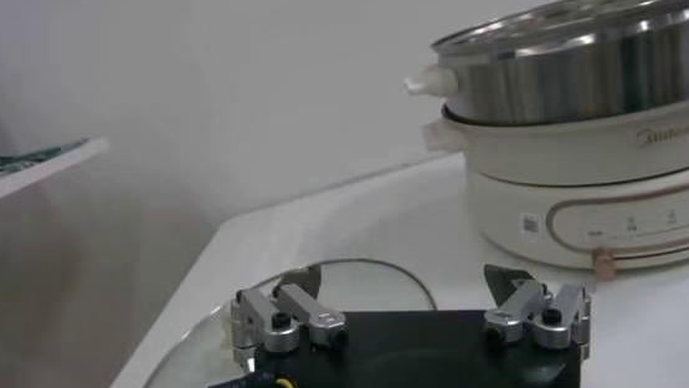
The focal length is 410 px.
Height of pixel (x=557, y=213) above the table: 6.7 cm
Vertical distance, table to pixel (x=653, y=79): 16.9 cm
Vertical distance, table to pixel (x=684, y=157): 10.2 cm
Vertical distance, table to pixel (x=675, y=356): 0.0 cm
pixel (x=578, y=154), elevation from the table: 12.0 cm
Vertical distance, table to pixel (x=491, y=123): 14.8 cm
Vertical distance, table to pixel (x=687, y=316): 0.0 cm
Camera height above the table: 25.3 cm
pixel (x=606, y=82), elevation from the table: 17.3 cm
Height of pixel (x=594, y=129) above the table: 14.0 cm
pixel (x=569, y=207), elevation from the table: 7.3 cm
